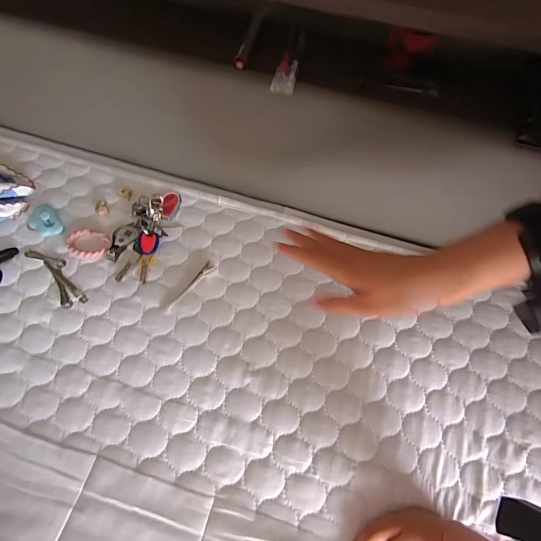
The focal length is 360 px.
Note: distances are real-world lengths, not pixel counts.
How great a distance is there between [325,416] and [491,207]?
30.0cm

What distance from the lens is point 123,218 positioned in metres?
0.509

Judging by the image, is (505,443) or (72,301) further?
(72,301)

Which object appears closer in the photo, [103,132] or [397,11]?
[397,11]

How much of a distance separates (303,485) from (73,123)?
569 mm

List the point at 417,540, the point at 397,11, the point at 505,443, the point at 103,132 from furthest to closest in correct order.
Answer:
the point at 103,132, the point at 505,443, the point at 417,540, the point at 397,11

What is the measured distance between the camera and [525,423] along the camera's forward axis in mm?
397

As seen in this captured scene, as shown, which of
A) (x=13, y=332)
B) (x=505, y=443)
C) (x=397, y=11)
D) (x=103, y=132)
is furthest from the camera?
(x=103, y=132)

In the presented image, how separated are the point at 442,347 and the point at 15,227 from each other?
0.586m

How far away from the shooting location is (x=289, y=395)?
1.348 ft

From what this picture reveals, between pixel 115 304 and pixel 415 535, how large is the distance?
408 millimetres

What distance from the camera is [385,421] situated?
403 mm

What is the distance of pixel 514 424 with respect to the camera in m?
0.397

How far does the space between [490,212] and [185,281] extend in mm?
375

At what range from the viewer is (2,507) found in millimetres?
359

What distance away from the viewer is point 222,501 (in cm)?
36.4

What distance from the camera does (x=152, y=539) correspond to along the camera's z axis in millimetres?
349

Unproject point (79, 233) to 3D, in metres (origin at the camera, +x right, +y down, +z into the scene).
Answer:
(-0.261, -0.050, 0.493)

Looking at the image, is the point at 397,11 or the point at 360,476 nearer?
the point at 397,11

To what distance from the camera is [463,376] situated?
0.421 m

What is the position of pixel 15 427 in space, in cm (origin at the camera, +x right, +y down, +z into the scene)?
(-27.6, 17.0, 39.2)

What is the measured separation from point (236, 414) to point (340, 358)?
137 millimetres

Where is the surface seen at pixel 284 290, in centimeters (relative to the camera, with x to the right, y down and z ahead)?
(1.8, 2.7, 47.2)
